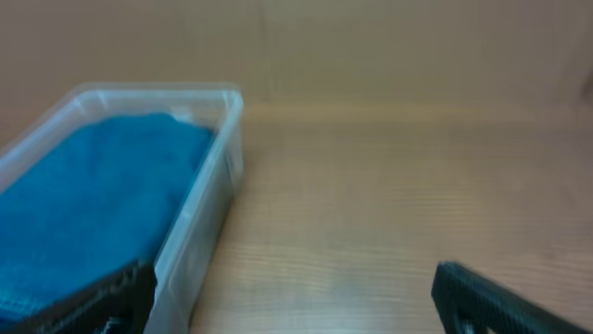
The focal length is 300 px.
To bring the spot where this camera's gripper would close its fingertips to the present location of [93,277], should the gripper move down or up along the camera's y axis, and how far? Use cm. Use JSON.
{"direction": "down", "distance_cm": 6.0}

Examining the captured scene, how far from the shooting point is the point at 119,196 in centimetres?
33.2

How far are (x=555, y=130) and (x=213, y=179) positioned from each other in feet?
2.10

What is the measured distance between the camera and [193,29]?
23.87 inches

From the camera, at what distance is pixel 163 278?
24.7 cm

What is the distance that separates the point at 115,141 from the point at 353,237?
35.0 cm

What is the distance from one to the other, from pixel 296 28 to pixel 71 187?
1.528ft

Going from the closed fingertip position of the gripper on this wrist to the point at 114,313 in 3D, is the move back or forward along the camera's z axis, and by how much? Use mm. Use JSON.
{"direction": "back", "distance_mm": 20}

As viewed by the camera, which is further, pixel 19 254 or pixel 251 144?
pixel 251 144

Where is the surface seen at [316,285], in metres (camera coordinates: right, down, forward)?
(0.028, 0.149, 0.374)

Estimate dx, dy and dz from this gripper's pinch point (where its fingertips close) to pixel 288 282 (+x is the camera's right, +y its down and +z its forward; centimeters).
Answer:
(-0.6, 11.2, 28.4)

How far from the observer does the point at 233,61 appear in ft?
2.12

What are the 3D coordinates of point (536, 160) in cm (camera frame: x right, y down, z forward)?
(41.9, -0.8, 51.3)

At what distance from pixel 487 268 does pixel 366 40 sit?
1.480 ft

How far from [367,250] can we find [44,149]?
46.9cm

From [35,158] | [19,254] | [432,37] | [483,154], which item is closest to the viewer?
[19,254]

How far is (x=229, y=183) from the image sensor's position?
458 mm

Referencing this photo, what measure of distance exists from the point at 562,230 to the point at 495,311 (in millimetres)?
478

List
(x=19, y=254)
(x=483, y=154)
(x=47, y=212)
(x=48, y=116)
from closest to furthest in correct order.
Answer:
(x=19, y=254)
(x=47, y=212)
(x=483, y=154)
(x=48, y=116)

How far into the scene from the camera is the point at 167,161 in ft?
1.22

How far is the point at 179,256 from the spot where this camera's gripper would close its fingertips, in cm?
22.8

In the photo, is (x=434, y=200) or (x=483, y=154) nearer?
(x=434, y=200)

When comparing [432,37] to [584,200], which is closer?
[584,200]

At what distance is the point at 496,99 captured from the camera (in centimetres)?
65.7

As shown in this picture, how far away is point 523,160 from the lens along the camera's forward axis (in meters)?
0.52

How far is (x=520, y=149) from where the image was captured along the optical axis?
1.755 feet

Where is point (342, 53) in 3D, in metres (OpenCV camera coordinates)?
(0.100, -0.231, 0.617)
